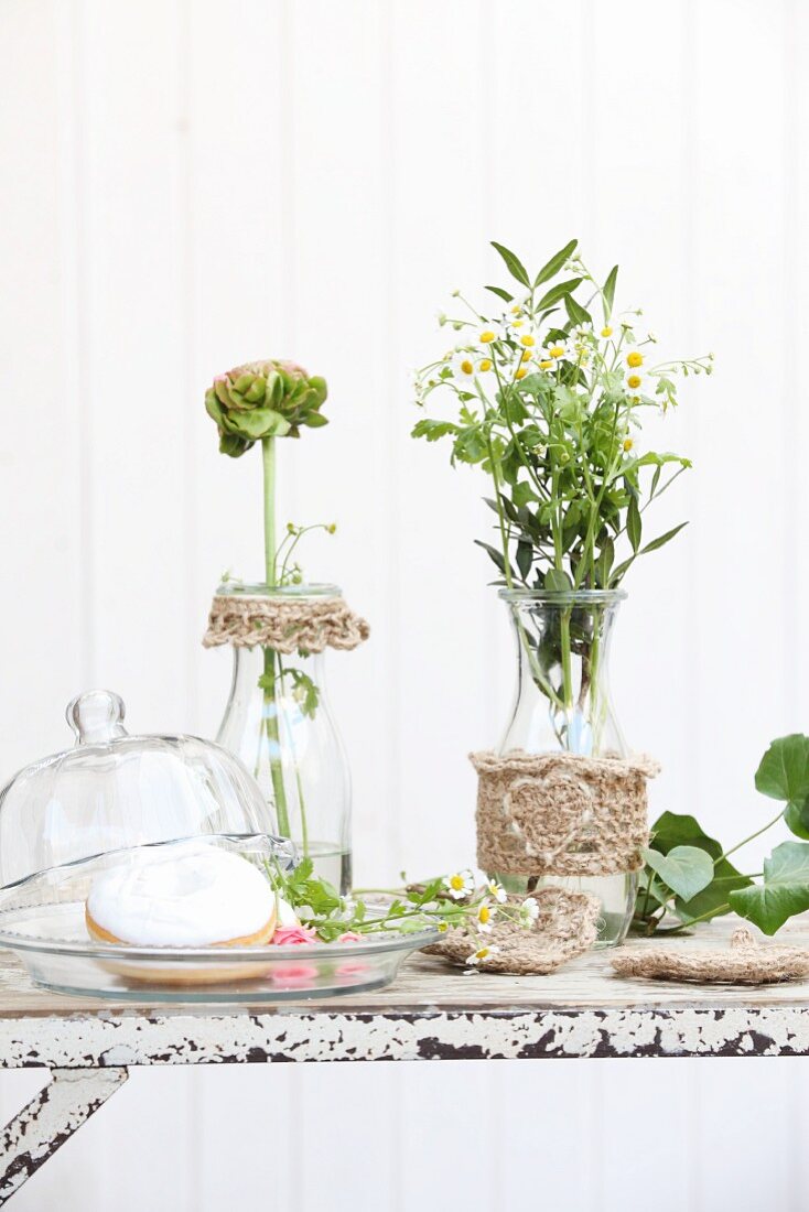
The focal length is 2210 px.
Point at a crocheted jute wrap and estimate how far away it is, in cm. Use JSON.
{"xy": [562, 812], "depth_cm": 138.6}
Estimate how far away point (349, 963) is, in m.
1.235
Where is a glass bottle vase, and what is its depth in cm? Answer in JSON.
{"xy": [569, 717], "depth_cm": 142.3}
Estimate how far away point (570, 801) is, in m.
1.386
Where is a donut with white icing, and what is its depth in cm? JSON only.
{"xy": [184, 908], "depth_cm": 121.3}
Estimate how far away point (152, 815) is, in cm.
134.0
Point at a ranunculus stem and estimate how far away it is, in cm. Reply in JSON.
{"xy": [268, 652], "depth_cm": 147.7}
